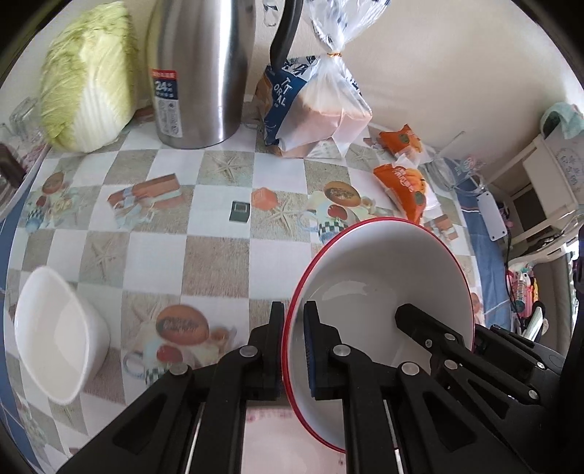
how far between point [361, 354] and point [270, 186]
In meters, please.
0.22 meters
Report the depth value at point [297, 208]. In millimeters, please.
257 millimeters
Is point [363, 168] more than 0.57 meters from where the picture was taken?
no
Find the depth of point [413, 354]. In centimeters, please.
13 centimeters
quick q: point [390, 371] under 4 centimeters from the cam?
no
